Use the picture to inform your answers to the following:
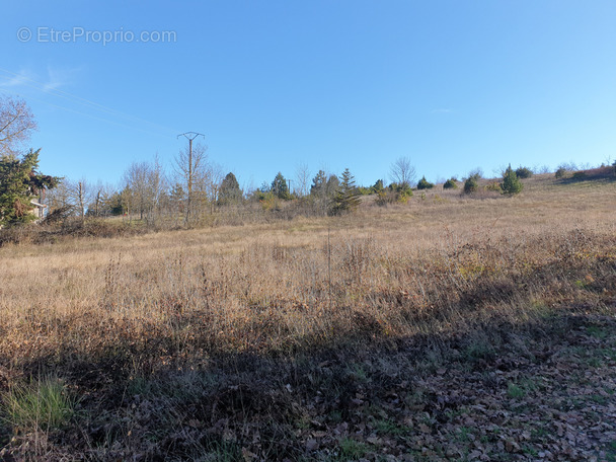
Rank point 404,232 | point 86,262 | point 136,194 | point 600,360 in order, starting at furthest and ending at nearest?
1. point 136,194
2. point 404,232
3. point 86,262
4. point 600,360

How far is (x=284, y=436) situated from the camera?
2699 millimetres

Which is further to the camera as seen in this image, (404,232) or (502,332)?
(404,232)

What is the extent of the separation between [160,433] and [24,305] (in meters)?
5.02

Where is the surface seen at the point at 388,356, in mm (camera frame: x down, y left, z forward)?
(1663, -1070, 4234)

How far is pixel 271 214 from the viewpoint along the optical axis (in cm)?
3738

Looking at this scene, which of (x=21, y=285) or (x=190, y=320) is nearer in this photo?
(x=190, y=320)

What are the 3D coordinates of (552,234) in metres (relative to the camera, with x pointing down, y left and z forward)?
(0.11, -7.88, 10.26)

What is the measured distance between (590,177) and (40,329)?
60144 mm

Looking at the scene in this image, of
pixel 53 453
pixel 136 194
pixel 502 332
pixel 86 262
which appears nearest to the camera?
pixel 53 453

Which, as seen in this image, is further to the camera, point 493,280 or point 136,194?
point 136,194

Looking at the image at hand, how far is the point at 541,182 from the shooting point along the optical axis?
155ft

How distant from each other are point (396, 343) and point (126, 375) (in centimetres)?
370

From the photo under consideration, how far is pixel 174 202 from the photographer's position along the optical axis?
33844 millimetres

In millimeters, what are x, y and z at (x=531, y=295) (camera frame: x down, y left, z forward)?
(1192, -4140, 5906)

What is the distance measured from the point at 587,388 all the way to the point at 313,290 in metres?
4.59

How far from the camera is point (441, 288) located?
6711mm

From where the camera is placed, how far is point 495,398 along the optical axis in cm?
303

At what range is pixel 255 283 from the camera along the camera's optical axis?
694 centimetres

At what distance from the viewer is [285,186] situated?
67875 millimetres

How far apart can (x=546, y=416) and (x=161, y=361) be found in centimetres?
436

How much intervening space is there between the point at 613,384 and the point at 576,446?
1273 mm

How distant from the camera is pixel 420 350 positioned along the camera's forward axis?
4355mm
